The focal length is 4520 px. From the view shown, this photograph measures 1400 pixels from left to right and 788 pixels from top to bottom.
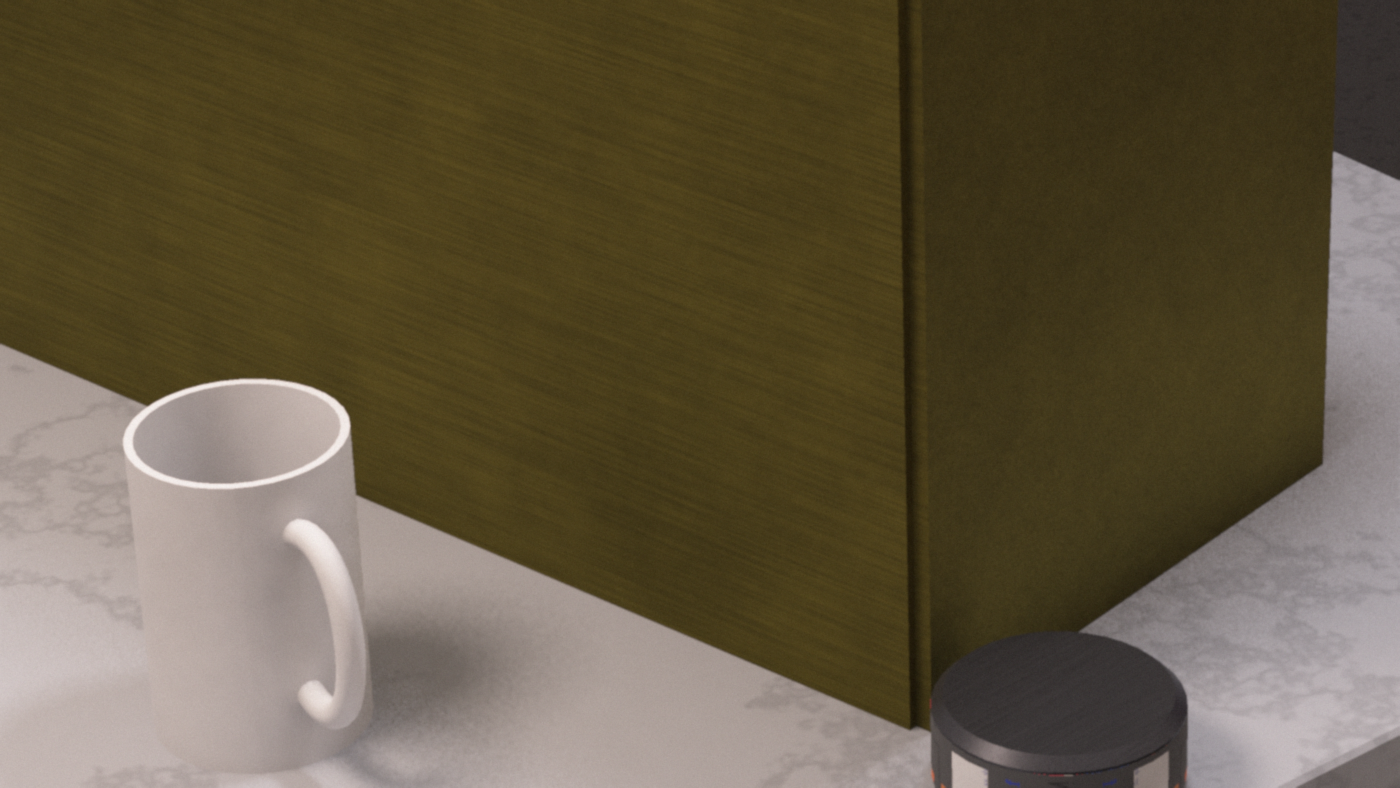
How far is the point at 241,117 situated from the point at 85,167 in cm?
10.3

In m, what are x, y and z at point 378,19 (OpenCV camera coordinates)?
(-0.113, -0.131, 1.584)

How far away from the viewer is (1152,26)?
4.974ft

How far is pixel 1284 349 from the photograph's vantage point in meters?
1.65

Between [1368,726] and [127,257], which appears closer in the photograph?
[1368,726]

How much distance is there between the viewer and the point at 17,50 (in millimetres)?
1733

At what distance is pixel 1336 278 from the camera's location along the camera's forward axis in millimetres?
1826

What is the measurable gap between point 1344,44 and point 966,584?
2322 millimetres

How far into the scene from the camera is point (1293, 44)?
158.9cm

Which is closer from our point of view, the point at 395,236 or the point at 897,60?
the point at 897,60

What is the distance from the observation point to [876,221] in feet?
4.78

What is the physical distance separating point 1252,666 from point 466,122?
33.2 cm

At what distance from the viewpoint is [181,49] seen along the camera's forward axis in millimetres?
1665

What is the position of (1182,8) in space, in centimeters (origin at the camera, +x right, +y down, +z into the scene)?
(16.3, -13.0, 152.7)

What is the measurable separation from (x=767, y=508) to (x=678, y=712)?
78 mm

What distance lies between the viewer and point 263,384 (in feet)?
5.06

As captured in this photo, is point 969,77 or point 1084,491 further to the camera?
point 1084,491
